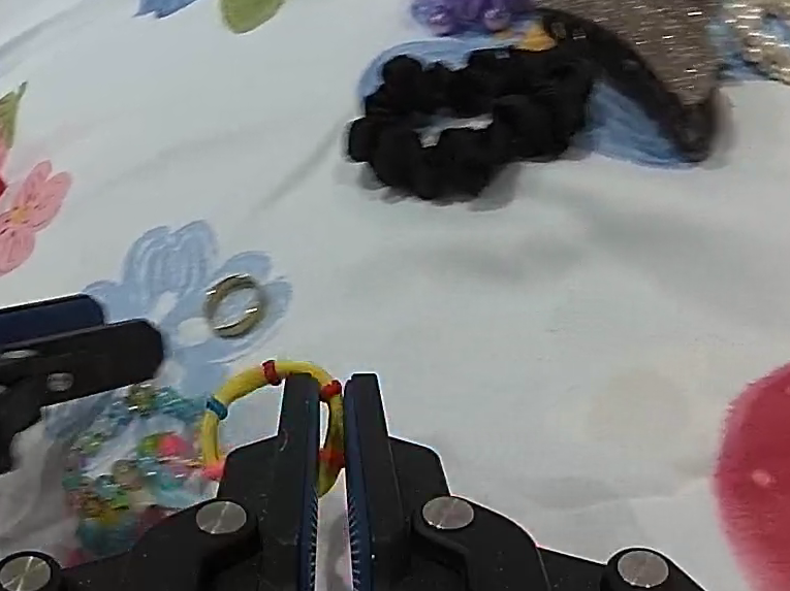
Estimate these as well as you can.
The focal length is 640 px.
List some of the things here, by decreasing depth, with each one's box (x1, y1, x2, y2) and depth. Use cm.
1. gold ring: [203, 274, 267, 338]; 23.3 cm
2. black scrunchie: [346, 42, 597, 200]; 19.2 cm
3. colorful beaded bracelet: [62, 386, 208, 556]; 18.7 cm

